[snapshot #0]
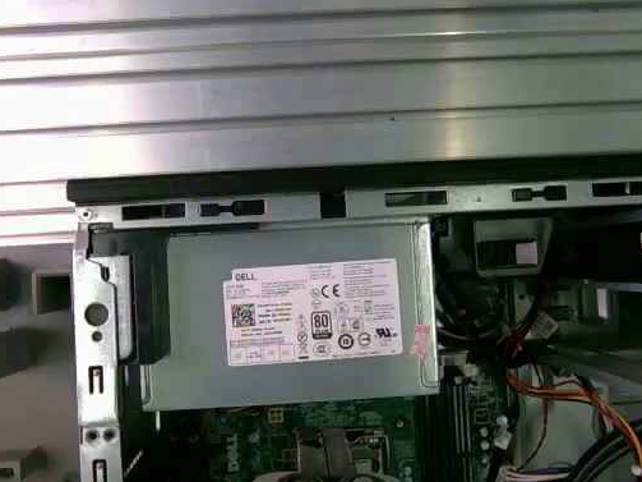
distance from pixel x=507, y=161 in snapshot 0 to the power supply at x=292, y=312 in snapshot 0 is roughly 11 centimetres
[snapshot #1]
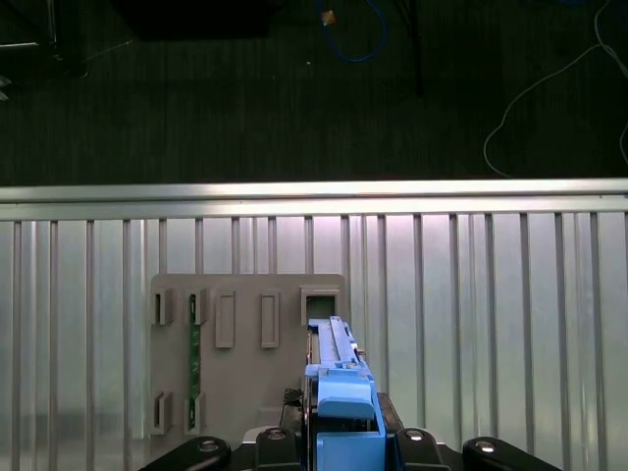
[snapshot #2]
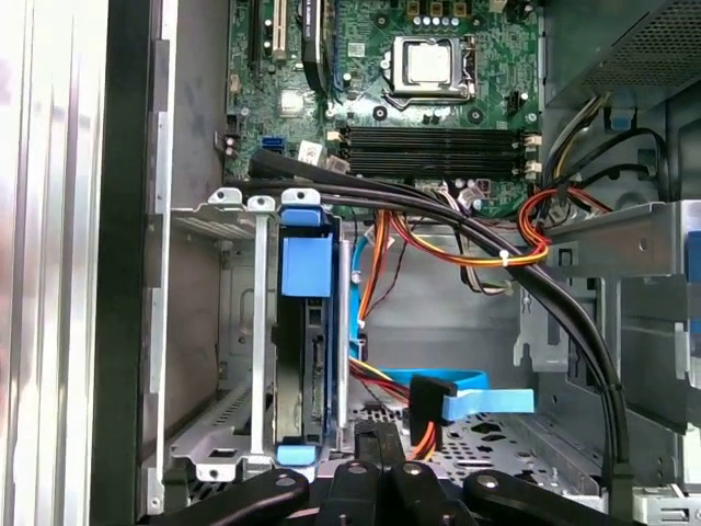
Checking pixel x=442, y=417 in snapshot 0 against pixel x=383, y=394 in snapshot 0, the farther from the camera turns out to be pixel x=442, y=417 in snapshot 0.
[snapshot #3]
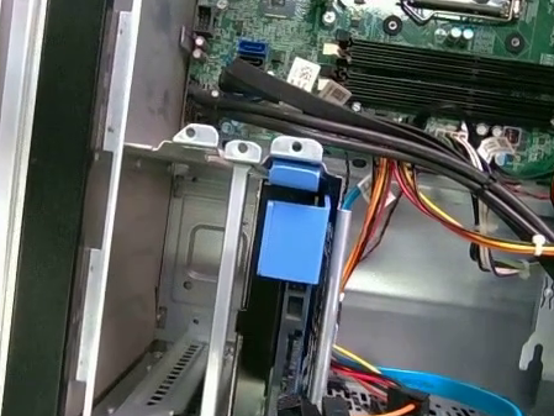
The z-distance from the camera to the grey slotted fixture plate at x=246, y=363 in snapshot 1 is 41 centimetres.
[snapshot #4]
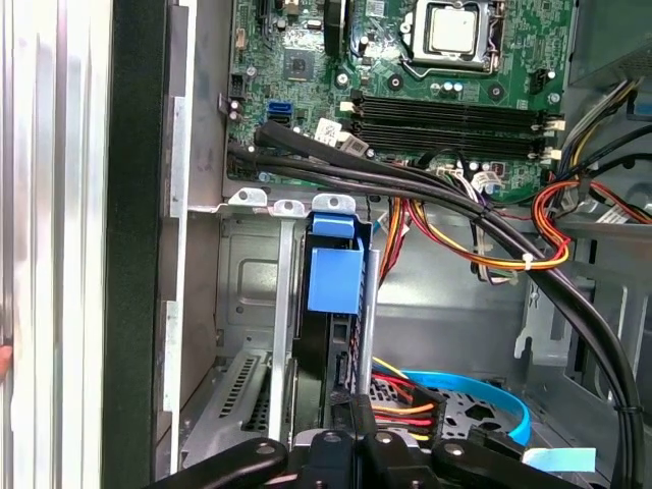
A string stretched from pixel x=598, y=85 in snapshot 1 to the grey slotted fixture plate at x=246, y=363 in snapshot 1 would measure 148 centimetres.
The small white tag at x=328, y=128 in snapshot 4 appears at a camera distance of 23 centimetres.
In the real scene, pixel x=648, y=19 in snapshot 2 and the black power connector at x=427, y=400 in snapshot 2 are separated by 24 centimetres, point to point.
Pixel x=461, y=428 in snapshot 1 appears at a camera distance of 42 centimetres.
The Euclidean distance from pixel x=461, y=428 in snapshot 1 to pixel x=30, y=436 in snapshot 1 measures 47 centimetres.
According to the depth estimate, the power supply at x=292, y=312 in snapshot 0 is 22 centimetres from the camera.
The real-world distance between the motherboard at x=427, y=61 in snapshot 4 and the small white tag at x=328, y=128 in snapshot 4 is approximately 12 centimetres.
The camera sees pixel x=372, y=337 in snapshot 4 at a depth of 18 centimetres.
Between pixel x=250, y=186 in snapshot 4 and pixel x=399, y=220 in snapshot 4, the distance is 12 centimetres.
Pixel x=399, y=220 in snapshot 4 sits 25 centimetres from the camera.
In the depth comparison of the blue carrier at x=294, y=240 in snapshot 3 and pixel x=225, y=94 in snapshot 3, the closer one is the blue carrier at x=294, y=240 in snapshot 3.
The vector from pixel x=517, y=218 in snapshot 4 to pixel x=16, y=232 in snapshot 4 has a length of 31 centimetres.
